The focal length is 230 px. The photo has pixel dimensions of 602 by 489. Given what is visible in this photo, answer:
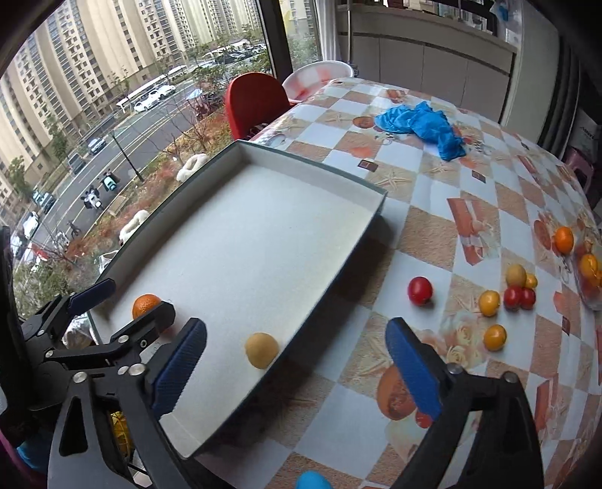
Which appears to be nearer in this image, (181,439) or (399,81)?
(181,439)

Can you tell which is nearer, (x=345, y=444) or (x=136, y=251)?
(x=345, y=444)

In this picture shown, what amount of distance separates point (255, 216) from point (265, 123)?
0.81m

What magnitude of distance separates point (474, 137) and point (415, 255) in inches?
13.40

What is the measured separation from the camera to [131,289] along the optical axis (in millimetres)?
217

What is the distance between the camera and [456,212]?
21.9 cm

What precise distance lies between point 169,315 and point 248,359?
7.2 centimetres

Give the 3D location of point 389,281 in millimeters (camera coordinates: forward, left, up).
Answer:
(192, -83, -22)

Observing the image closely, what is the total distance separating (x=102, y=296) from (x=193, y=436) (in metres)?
0.15

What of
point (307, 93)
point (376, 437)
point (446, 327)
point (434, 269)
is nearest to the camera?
point (376, 437)

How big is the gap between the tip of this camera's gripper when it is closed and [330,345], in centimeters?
6.1

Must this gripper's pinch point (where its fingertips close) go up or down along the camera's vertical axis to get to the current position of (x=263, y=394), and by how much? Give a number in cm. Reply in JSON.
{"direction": "down", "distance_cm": 7.1}

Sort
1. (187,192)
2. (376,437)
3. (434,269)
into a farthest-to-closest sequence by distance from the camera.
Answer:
1. (187,192)
2. (434,269)
3. (376,437)

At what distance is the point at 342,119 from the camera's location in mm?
350

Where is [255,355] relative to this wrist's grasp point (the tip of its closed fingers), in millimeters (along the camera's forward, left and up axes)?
(23, 29, -33)

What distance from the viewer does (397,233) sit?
217 mm

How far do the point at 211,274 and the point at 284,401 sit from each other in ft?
0.44

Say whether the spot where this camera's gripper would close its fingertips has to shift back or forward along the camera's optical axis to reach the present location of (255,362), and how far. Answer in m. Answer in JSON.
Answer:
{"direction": "forward", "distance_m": 0.023}

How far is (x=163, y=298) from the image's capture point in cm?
20.7

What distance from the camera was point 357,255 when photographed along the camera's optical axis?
0.21 meters

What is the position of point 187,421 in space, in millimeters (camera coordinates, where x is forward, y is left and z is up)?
(145, 92, -140)

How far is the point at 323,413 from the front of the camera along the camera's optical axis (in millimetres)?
145

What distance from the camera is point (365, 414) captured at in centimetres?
13.9

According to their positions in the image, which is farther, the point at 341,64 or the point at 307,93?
the point at 307,93

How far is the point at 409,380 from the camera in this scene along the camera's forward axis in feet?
0.26

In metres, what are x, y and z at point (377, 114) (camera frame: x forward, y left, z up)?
(0.355, -0.155, 0.268)

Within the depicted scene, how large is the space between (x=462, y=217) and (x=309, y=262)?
0.618 ft
